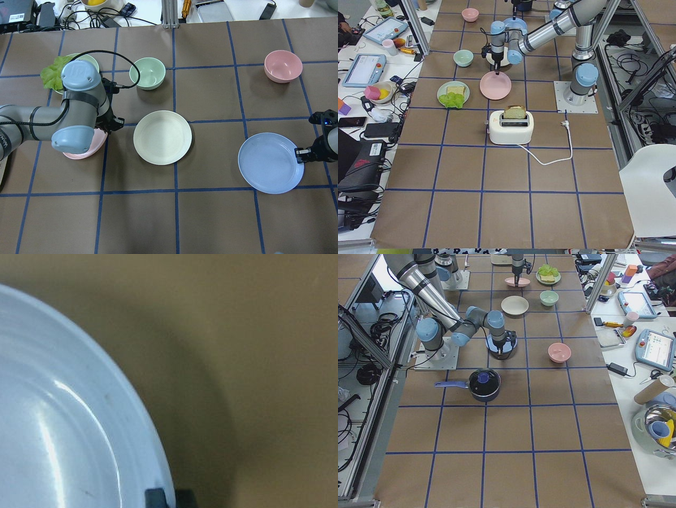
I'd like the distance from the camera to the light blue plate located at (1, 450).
About 177 mm
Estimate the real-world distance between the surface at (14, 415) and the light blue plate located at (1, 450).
About 19 mm
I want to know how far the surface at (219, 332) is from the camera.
About 176 mm
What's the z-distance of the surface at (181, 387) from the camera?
About 180 mm
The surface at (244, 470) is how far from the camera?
About 183 mm
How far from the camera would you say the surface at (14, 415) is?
About 174 mm
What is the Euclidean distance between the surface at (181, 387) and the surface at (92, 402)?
About 43 mm
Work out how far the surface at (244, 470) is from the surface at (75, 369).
About 93 mm
